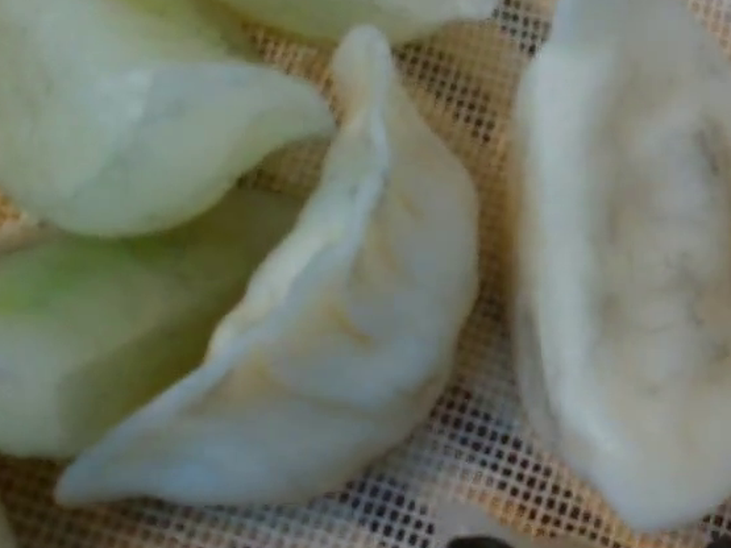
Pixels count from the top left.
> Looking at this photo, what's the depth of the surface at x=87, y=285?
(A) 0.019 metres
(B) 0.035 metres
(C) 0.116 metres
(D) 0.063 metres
C
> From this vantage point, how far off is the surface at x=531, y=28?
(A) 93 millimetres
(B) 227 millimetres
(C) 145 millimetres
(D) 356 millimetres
C
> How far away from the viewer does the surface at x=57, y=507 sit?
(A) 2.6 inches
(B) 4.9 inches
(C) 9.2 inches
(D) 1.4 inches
B
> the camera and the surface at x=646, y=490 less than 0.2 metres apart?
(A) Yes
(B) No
A
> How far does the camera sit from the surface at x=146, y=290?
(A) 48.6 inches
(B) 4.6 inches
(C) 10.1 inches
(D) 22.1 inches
B
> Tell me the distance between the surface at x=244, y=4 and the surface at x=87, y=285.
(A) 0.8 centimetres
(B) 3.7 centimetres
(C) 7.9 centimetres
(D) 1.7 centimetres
B
